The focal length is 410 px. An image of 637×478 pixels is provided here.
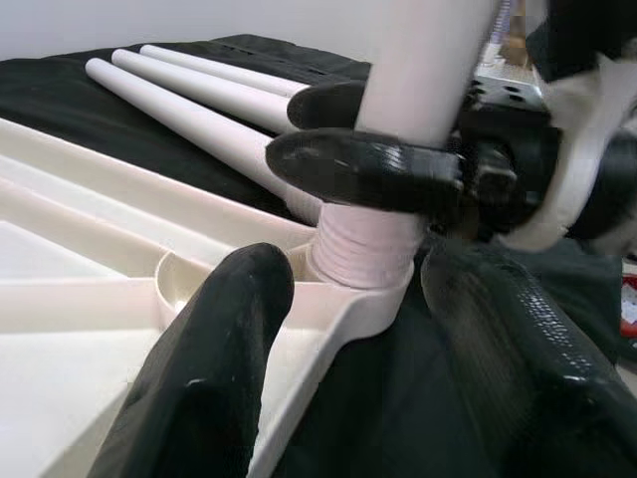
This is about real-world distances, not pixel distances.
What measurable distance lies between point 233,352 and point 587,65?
0.412 ft

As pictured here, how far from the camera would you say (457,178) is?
13.6 cm

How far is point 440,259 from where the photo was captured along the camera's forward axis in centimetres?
9.0

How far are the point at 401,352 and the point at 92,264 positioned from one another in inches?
6.92

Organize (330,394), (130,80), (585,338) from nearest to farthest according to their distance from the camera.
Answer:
(585,338)
(330,394)
(130,80)

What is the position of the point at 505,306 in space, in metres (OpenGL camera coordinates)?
(0.030, -0.011, -0.067)

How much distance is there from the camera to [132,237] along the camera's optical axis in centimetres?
21.6

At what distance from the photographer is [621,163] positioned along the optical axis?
13.1cm

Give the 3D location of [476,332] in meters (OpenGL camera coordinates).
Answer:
(0.027, -0.017, -0.072)

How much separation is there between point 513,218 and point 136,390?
129 mm

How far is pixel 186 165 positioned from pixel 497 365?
0.32m

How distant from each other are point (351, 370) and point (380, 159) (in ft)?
0.40

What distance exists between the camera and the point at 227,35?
0.81 metres

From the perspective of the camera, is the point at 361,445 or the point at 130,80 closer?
the point at 361,445

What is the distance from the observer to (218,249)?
0.797ft

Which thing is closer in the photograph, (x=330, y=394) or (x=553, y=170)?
(x=553, y=170)

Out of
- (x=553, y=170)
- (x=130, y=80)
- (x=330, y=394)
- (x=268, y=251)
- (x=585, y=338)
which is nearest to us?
(x=585, y=338)

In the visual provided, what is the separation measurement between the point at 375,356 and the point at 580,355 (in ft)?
0.54

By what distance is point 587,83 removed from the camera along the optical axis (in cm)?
12.1

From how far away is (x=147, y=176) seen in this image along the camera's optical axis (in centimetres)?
25.7

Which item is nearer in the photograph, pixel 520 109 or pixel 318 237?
pixel 520 109

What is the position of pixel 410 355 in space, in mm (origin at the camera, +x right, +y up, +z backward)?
(47, -63, -219)

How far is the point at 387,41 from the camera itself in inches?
5.54
